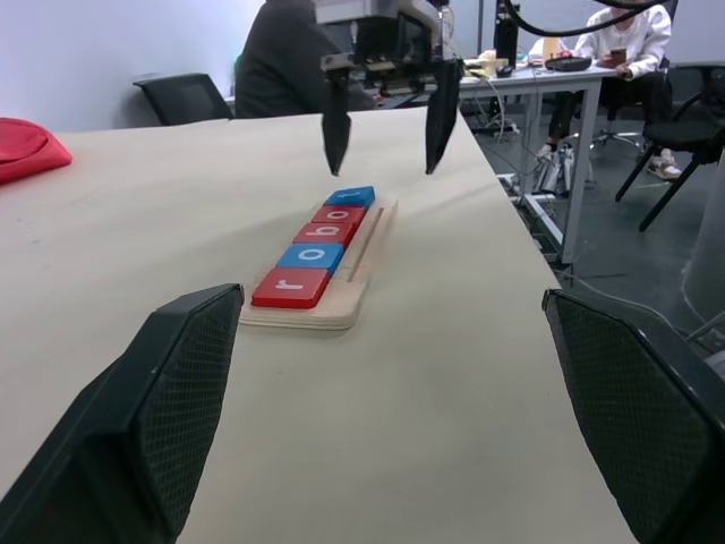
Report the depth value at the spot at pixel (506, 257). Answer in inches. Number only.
10.0
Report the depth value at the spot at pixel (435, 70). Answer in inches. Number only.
11.8
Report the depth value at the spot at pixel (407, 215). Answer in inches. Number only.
12.5
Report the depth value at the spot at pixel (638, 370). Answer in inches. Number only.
2.7
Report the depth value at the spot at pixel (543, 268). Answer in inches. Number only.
9.6
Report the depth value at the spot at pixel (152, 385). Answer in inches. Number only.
2.4
